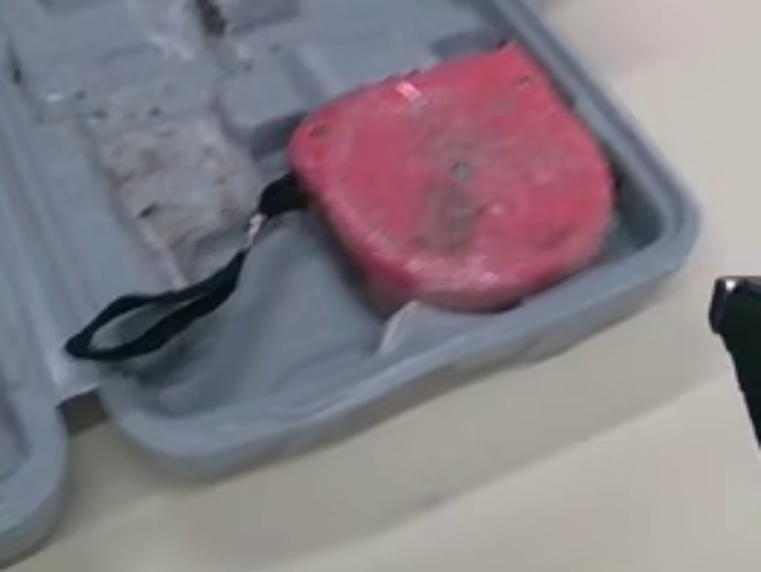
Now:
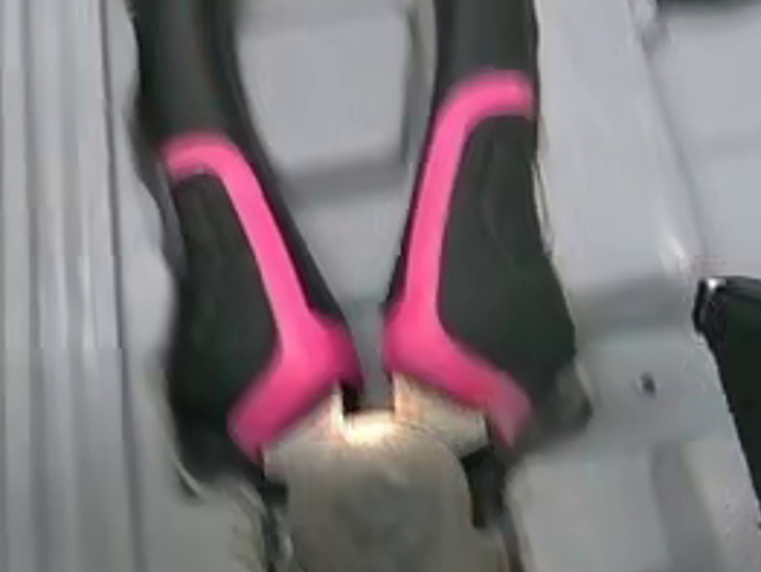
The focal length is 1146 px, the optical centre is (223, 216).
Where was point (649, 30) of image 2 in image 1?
out of view
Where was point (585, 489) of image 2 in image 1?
[254, 90]
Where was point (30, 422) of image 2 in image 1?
out of view
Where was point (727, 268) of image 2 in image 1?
out of view
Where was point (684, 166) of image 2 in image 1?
out of view
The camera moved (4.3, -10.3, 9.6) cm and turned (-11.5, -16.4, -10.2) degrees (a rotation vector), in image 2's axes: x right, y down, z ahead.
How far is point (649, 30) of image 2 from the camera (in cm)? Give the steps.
In image 1: out of view, so can't triangulate
Depth ≈ 16.3 cm
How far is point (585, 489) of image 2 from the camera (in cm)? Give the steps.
In image 1: (254, 90)
Lens distortion: small
Without the rotation = (254, 90) rotated by (11.5, 16.4, 10.2) degrees = (650, -126)
Shift in y = -126 − 489 = -615 px
Pixels from centre = -126 − 216 = -342 px
Depth = (focal length × move down − pixels from centre × move ahead) / shift = (1146 × (-10.3) − (-342) × 9.6) / (-615) = (-11803.8 − (-3283.2)) / (-615) = -8520.6 / (-615) = 13.9 cm
